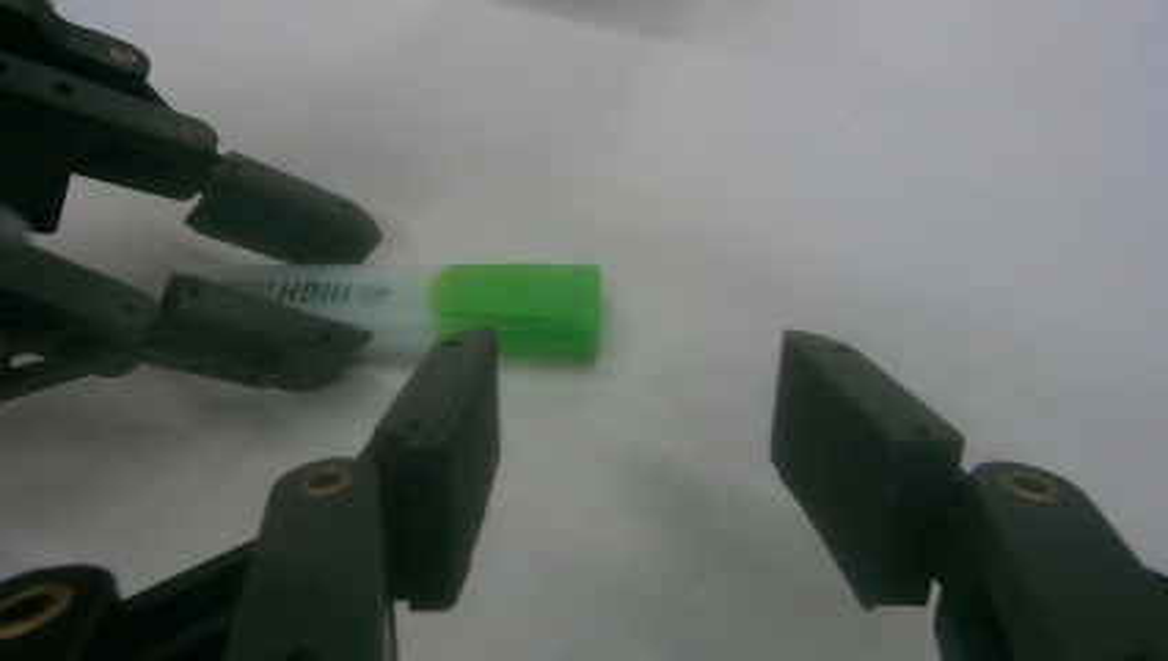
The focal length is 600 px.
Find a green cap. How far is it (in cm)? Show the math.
Position in the image: (530, 298)
Opposite edges: (431, 311), (599, 311)
Size in pixels = 599 - 431 = 168 px
Physical size: about 4.2 cm
Depth = focal length * physical size / size in pixels = 600 * 4.2 / 168 = 15.0 cm
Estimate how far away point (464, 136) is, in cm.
20.7
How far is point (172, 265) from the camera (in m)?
0.184
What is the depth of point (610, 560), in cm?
13.0
